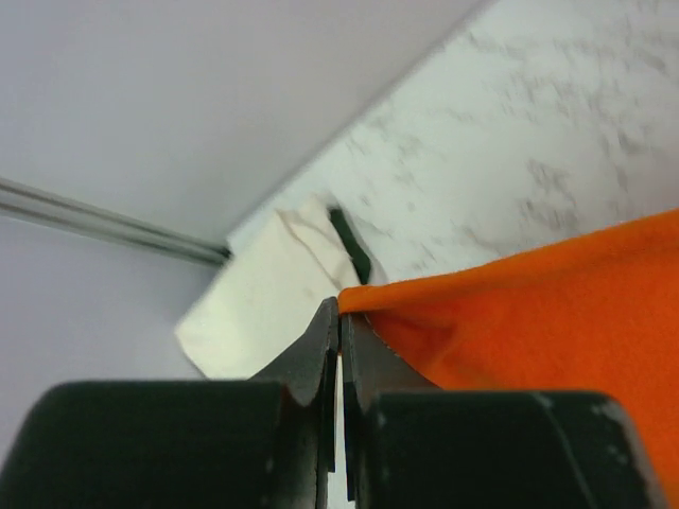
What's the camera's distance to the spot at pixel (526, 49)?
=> 50.8 cm
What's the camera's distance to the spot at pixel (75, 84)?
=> 41.9 cm
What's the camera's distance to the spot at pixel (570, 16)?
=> 48.9 cm
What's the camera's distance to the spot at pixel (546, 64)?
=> 49.2 cm
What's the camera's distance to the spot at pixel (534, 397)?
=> 3.3 cm
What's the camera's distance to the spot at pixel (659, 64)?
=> 42.9 cm
